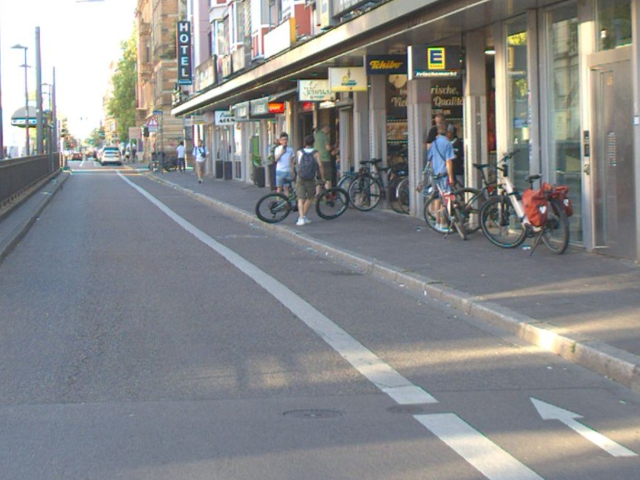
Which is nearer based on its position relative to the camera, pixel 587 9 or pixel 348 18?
pixel 587 9

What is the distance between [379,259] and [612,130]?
3.54 meters

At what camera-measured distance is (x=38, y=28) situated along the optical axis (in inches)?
2160

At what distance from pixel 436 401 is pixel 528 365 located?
1.38 meters

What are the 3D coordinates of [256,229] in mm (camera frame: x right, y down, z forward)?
(-1285, -214, 25644)

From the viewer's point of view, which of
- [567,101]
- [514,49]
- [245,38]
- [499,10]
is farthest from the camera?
[245,38]

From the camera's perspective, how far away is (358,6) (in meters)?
22.6

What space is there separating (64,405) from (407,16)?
12.3 metres

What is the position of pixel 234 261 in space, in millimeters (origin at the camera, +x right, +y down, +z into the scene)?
(-1162, 281, 17403)

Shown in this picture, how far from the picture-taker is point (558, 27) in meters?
16.7

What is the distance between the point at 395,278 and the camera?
14816 mm

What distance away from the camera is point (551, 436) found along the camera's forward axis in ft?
22.8

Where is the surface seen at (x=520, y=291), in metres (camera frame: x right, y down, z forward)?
(1.95, 0.47, 12.41)

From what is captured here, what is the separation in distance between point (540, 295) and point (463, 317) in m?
0.86

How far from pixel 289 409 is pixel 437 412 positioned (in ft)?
2.96

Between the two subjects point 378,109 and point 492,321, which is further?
point 378,109

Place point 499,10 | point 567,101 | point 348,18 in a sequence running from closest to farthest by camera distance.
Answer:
point 567,101, point 499,10, point 348,18

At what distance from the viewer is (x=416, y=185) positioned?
926 inches

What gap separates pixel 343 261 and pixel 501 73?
11.6ft

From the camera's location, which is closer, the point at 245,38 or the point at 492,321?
the point at 492,321

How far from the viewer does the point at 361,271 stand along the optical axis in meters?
16.0

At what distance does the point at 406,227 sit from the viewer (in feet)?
72.4

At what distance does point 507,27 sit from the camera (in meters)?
18.1
